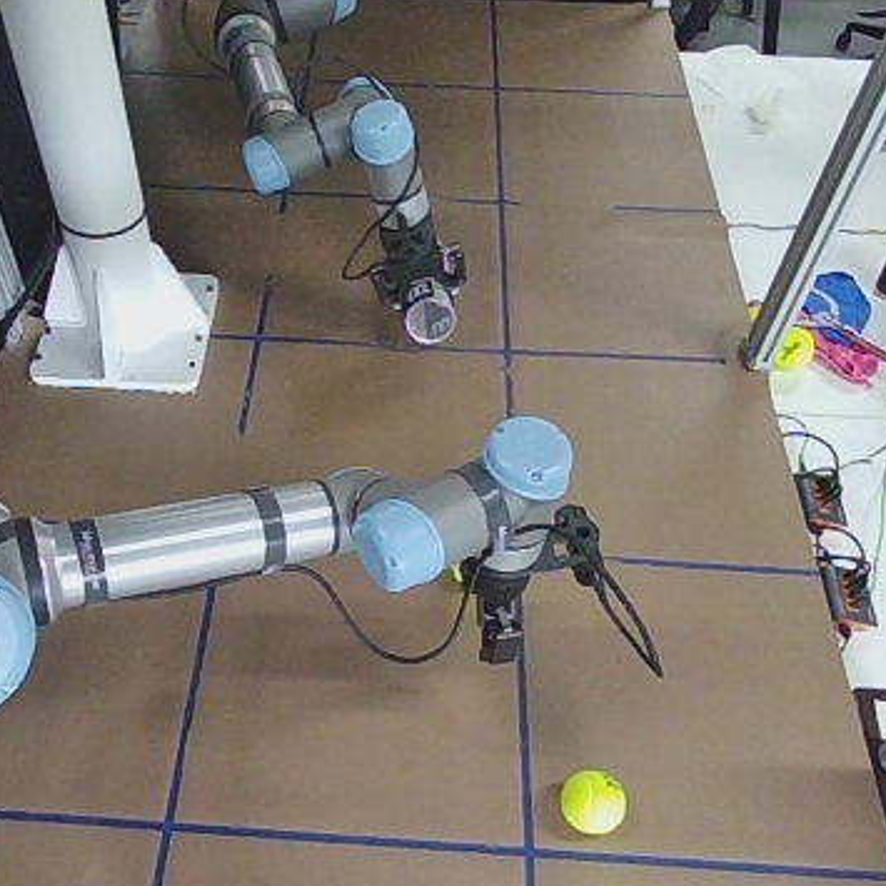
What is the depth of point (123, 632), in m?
1.16
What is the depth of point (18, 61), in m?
1.10
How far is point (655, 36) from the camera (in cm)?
205.6
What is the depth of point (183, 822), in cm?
102.4
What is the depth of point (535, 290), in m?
1.55
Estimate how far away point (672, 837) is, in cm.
101.4
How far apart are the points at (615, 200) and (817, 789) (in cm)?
113.6
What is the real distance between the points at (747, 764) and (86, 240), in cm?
109.9
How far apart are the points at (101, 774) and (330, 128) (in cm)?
90.0
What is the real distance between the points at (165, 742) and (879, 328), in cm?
143.3
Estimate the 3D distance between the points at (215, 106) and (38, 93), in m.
0.84
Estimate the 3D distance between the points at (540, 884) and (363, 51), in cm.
179.6
